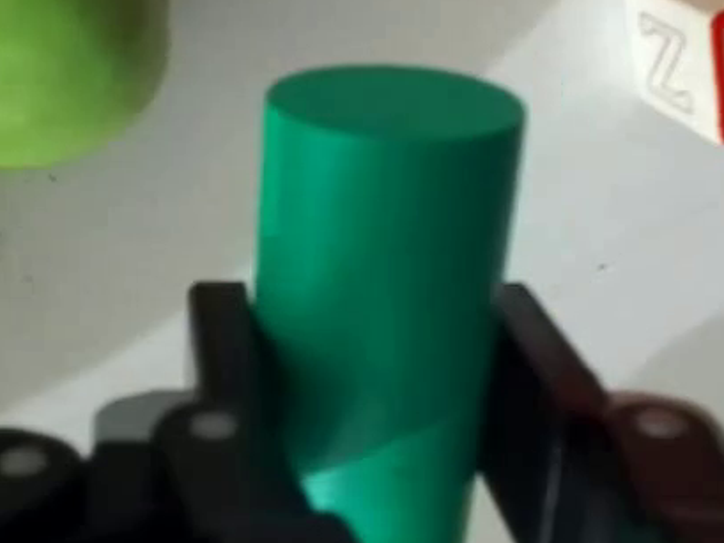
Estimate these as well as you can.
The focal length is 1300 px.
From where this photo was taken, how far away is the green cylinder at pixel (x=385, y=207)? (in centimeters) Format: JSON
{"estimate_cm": 14.6}
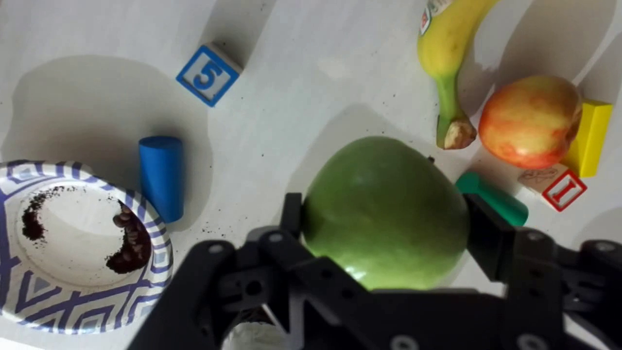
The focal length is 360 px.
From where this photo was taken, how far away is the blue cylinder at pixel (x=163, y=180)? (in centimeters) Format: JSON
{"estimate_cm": 25.7}
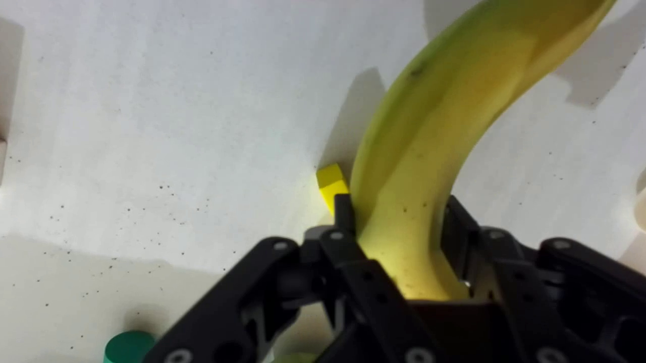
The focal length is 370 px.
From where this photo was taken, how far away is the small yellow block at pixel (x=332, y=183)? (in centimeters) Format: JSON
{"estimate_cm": 20.2}
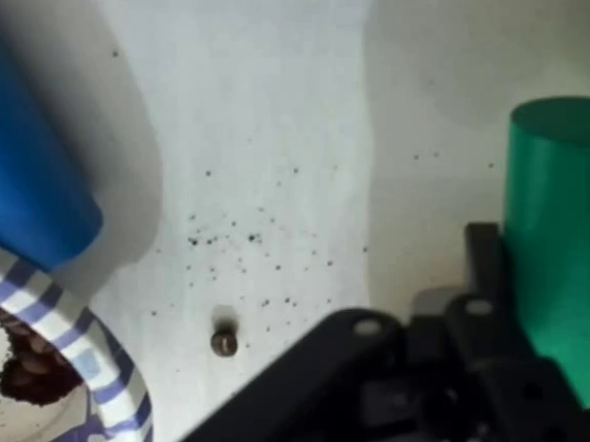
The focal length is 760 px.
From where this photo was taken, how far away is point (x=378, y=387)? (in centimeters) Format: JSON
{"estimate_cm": 11.3}
